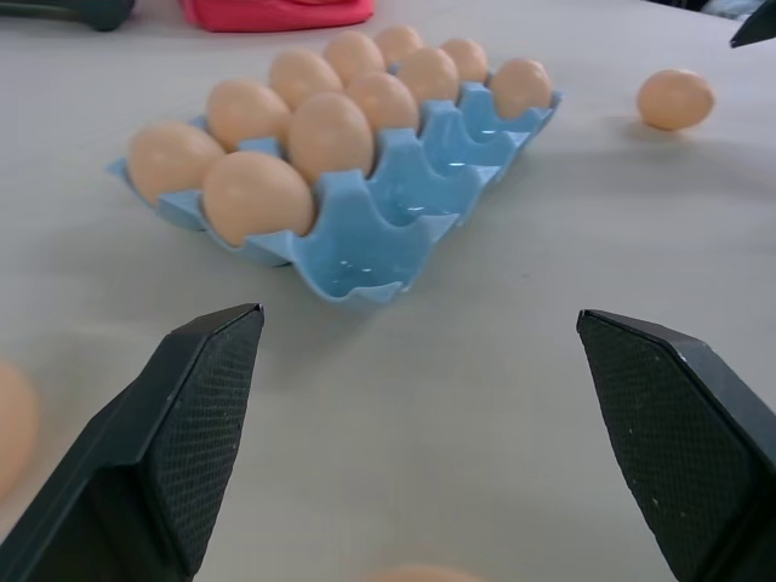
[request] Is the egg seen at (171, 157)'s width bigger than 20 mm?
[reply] yep
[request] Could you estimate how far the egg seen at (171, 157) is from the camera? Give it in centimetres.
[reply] 19.4 cm
